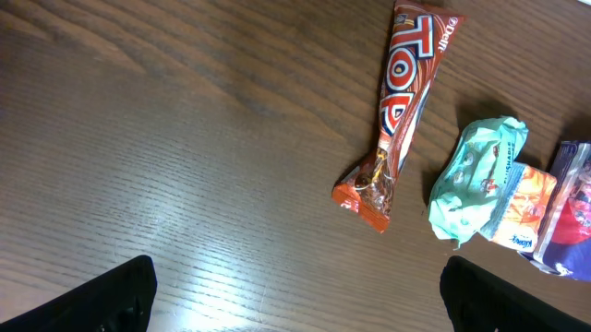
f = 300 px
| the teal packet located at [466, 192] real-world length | 4.4 inches |
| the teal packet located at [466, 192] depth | 9.5 inches |
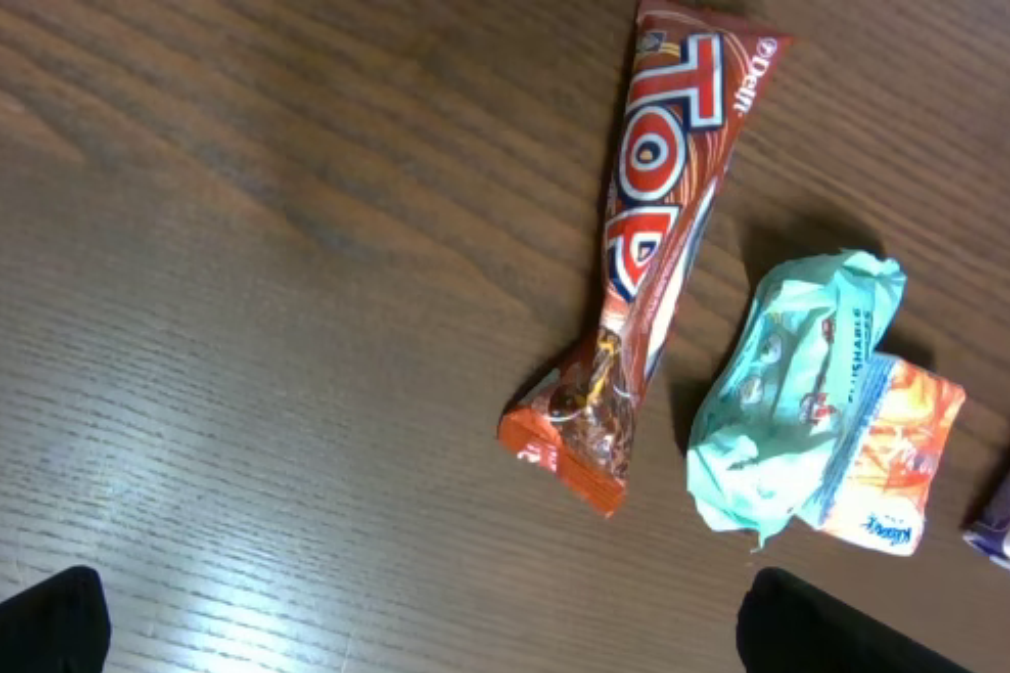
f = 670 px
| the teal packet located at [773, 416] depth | 9.7 inches |
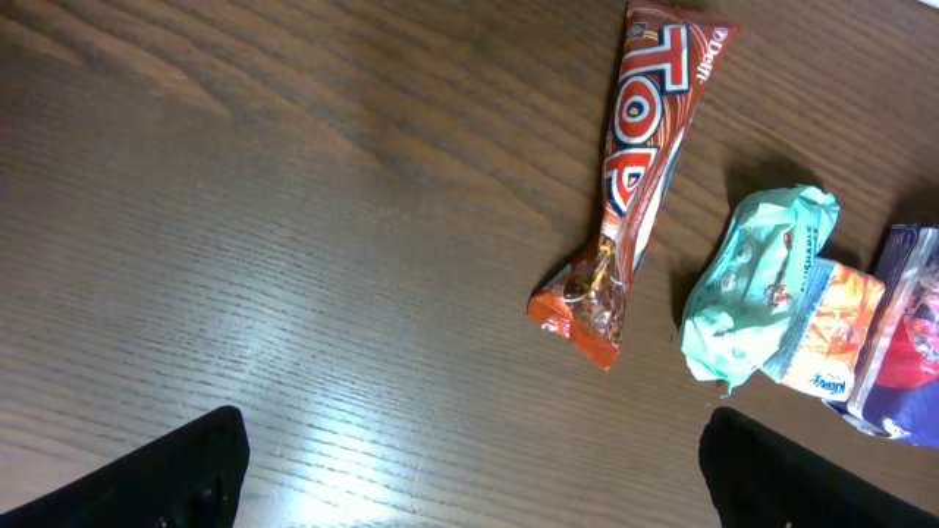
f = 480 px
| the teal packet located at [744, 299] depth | 9.5 inches |
